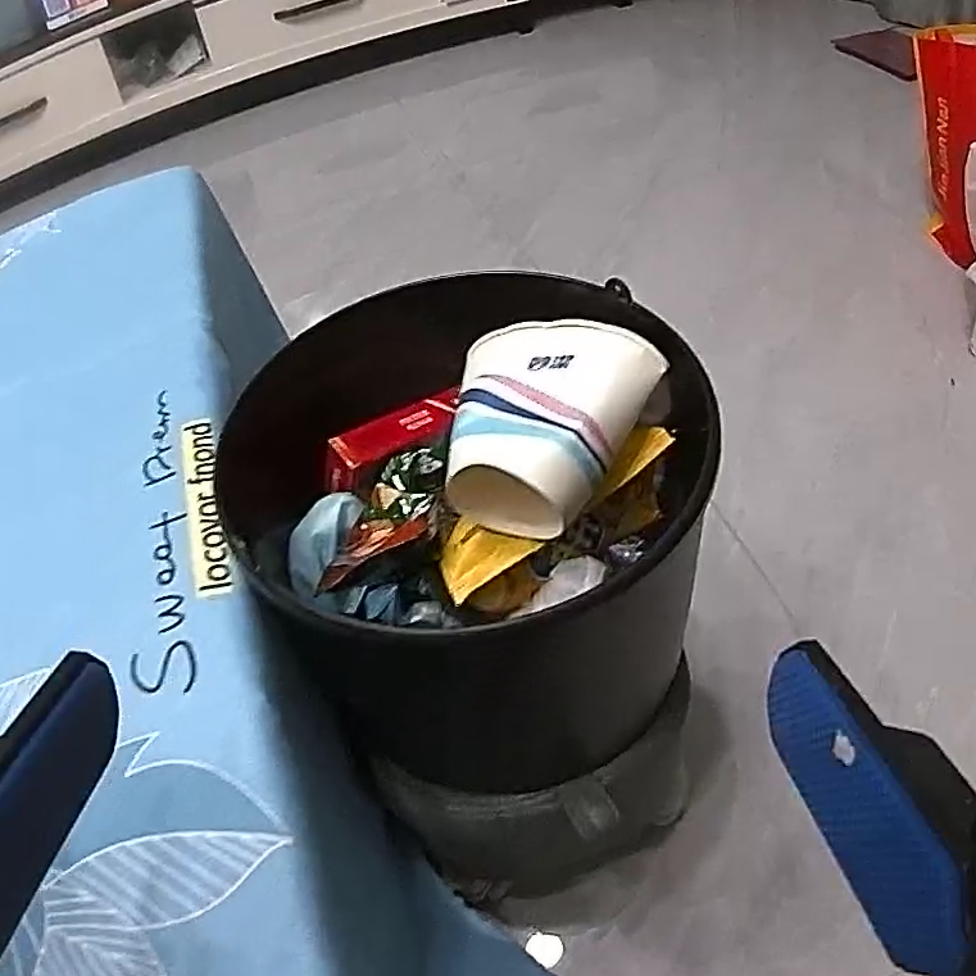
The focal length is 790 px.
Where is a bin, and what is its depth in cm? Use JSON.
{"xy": [513, 706], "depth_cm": 29.7}
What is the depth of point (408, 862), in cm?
40.6
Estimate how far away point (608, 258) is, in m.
1.118
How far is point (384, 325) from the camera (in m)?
0.416
